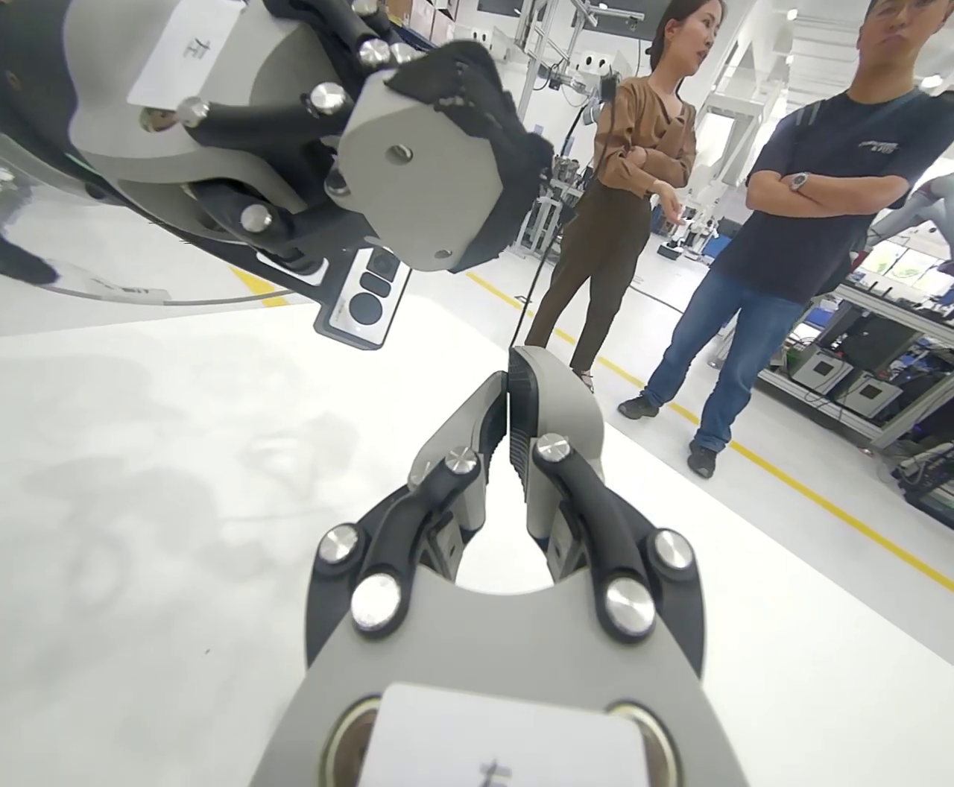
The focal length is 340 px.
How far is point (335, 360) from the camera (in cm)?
37.2
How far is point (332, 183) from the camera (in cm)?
8.6
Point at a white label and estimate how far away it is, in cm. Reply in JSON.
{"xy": [182, 57], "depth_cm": 9.0}
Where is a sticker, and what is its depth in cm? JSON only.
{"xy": [506, 746], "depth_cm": 4.3}
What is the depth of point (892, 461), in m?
2.328
